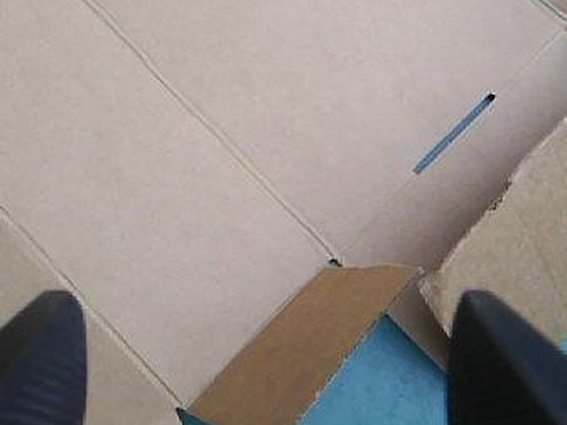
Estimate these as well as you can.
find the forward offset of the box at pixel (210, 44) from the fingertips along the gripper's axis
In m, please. Projected onto the approach axis, the distance from the fingertips to the box at pixel (210, 44) comes to 0.309 m.
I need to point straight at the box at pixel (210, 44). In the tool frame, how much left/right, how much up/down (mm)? To line the gripper up with the box at pixel (210, 44) in its own frame, it should move 25 mm left and 35 mm down.
